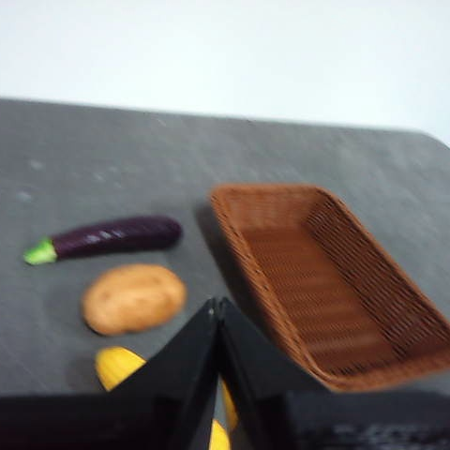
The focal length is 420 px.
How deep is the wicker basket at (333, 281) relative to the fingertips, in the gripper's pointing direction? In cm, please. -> Depth-wise, along the approach, the wicker basket at (333, 281) lies in front of the fingers by 36 cm.
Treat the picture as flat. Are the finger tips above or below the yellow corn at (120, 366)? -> In the picture, the finger tips are above the yellow corn at (120, 366).
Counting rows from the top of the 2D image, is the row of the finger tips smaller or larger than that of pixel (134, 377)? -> The row number is smaller for the finger tips.
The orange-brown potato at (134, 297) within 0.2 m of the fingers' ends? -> no
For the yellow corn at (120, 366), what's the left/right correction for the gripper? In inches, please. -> The TCP must translate sideways to align with the yellow corn at (120, 366), by 3 in to the left.
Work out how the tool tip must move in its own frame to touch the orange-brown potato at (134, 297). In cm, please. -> The TCP reaches the orange-brown potato at (134, 297) after a tool-frame translation of 7 cm to the left, 12 cm down and 22 cm forward.
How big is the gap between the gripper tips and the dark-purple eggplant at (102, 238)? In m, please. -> The straight-line distance between the gripper tips and the dark-purple eggplant at (102, 238) is 0.35 m.
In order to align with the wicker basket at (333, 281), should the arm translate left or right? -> To line up with the wicker basket at (333, 281), the gripper must shift right.
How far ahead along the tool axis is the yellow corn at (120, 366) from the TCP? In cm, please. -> Along the tool axis, the yellow corn at (120, 366) sits beyond the tool tip by 16 cm.
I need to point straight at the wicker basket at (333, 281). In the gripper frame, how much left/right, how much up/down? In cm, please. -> The alignment correction needed for the wicker basket at (333, 281) in the tool frame is 14 cm to the right and 18 cm down.
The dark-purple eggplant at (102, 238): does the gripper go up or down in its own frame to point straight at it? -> In the gripper's own frame, the vertical direction toward the dark-purple eggplant at (102, 238) is down.
